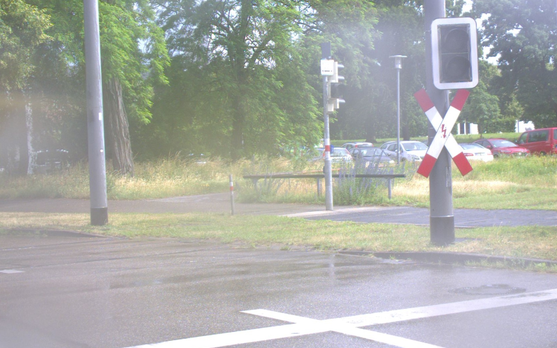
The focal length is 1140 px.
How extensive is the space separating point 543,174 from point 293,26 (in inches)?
398

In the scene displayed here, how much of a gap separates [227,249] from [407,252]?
3.41m

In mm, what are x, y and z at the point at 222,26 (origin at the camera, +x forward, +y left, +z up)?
(43012, 2115, 5518)

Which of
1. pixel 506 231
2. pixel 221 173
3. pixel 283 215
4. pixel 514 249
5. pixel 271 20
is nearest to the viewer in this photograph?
pixel 514 249

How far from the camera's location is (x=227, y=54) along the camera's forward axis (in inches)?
1827

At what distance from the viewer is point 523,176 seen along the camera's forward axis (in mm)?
33808

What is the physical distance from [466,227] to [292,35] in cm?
2081

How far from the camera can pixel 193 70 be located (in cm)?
4458

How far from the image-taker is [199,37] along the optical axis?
41.7 meters

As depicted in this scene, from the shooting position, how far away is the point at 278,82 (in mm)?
42275

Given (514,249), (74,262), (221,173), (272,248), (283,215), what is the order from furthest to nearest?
(221,173) → (283,215) → (272,248) → (74,262) → (514,249)

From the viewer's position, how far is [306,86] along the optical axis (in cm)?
4463

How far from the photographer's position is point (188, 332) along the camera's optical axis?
9578mm

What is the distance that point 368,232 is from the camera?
64.3 feet

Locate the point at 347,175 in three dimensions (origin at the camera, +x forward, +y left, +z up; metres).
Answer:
(29.12, -1.76, -0.04)

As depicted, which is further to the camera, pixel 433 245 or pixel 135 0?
pixel 135 0

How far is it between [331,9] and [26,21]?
2022 cm

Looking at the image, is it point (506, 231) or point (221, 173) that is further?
point (221, 173)

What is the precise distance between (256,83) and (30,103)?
856 centimetres

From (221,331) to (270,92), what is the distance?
32185mm

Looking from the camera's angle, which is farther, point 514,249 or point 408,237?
point 408,237

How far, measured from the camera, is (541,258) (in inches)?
547

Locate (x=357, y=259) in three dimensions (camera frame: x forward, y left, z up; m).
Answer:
(16.40, -1.13, -1.22)
